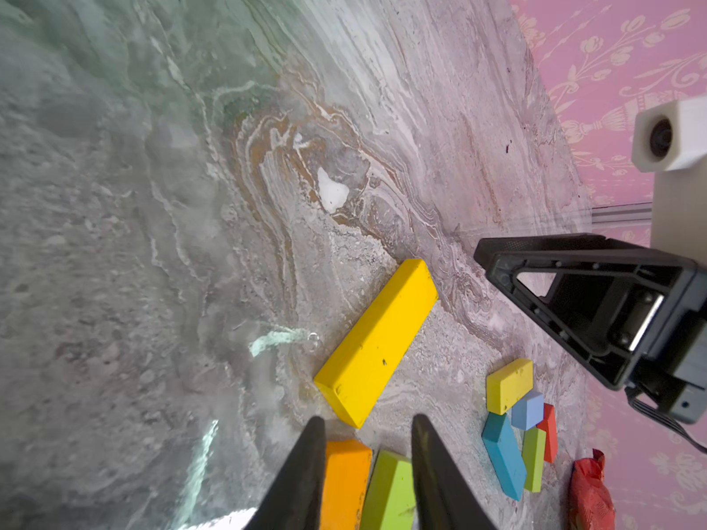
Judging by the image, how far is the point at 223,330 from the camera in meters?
0.116

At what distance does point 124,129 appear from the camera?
0.317ft

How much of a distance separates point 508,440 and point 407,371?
156mm

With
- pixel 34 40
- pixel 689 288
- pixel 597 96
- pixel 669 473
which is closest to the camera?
pixel 34 40

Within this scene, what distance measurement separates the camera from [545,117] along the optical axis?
0.421m

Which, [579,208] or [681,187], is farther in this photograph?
[579,208]

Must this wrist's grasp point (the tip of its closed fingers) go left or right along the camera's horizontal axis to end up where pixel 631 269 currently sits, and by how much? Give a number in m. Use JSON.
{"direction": "right", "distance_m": 0.126}

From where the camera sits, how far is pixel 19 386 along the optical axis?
82 mm

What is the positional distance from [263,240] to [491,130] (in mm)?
265

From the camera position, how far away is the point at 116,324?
0.313 feet

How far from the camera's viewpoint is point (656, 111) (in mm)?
142

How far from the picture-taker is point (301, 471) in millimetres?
72

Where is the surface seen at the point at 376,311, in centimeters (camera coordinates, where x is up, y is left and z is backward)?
(-2.3, -1.3, -15.9)

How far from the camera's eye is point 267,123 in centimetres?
12.9

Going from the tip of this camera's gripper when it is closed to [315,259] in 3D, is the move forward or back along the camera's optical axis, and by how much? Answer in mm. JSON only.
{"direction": "forward", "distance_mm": 49}

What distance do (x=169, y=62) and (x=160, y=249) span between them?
61 mm

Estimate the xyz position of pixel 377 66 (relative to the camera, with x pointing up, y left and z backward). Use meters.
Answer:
(0.112, -0.015, -0.176)

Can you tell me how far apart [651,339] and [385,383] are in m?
0.126

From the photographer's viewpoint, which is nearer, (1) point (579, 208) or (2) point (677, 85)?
(2) point (677, 85)

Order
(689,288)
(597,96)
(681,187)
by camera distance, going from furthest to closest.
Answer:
(597,96)
(681,187)
(689,288)

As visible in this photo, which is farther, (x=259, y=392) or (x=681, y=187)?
(x=681, y=187)

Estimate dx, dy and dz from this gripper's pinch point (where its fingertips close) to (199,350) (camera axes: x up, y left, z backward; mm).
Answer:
(20, 60, -15)

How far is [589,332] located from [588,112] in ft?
1.532

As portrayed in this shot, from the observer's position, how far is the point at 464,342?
0.244m

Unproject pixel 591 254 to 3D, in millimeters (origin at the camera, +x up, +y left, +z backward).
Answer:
(5, -118, -140)

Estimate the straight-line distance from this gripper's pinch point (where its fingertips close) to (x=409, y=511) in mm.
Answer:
113

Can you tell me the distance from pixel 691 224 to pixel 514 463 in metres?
0.236
